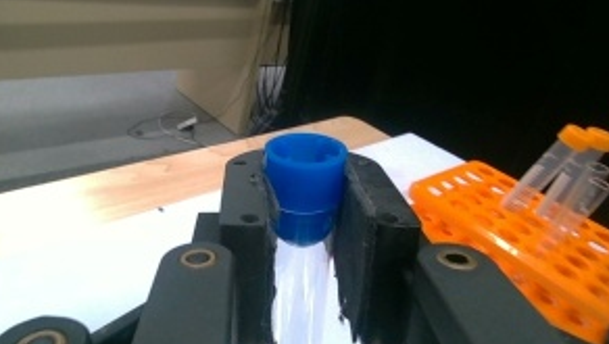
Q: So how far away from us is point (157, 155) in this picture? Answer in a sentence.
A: The camera is separated from point (157, 155) by 1.69 m.
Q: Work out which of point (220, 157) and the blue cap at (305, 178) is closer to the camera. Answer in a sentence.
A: For point (220, 157) versus the blue cap at (305, 178), closer to the camera is the blue cap at (305, 178).
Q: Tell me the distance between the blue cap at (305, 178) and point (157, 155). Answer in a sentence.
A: The blue cap at (305, 178) and point (157, 155) sit about 1.69 m from each other.
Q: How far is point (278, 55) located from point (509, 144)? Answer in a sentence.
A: A string stretched from point (278, 55) to point (509, 144) would measure 0.99 m.
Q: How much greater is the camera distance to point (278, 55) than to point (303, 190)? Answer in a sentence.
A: The depth offset of point (278, 55) relative to point (303, 190) is 1.74 m.
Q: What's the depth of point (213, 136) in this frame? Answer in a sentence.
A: In this image, the depth of point (213, 136) is roughly 1.92 m.
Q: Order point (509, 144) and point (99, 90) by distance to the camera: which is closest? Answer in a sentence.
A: Of point (99, 90) and point (509, 144), the one nearer the lens is point (509, 144).
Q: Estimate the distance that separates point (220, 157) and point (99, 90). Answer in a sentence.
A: The real-world distance between point (220, 157) and point (99, 90) is approximately 1.81 m.
